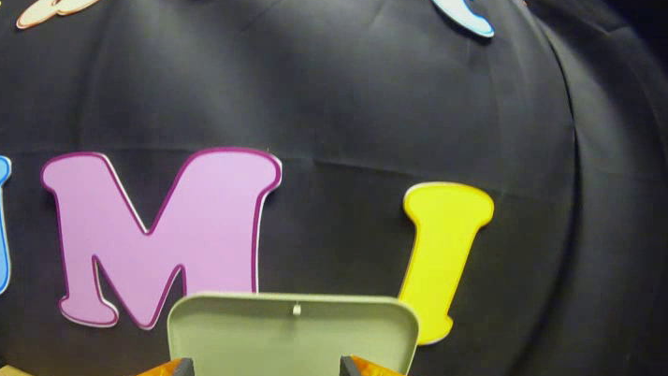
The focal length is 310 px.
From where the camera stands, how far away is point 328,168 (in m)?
0.377

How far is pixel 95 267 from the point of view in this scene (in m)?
0.309

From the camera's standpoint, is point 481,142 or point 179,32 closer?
point 179,32

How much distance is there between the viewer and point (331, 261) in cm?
38.4

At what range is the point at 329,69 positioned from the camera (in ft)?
1.247

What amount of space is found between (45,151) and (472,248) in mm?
674

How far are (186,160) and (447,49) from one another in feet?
1.494

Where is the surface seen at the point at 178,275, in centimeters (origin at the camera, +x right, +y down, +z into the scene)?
(-20.3, 12.8, 33.9)

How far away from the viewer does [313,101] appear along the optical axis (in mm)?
374

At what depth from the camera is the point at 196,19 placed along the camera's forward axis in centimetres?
34.2

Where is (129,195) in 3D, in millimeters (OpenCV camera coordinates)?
(-258, 3, 319)

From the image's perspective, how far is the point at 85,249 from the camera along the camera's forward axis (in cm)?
30.3

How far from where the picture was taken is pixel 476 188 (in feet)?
1.410

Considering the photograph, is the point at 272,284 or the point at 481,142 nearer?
the point at 272,284

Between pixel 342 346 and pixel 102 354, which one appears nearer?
pixel 342 346

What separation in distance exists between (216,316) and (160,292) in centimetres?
22.9

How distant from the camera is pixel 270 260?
36.6cm

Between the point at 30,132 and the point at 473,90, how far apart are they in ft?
2.297

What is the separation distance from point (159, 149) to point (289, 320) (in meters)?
0.289

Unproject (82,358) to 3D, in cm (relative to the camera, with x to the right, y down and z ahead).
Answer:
(-44.4, 34.3, 31.0)

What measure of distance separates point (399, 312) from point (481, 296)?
0.353 metres
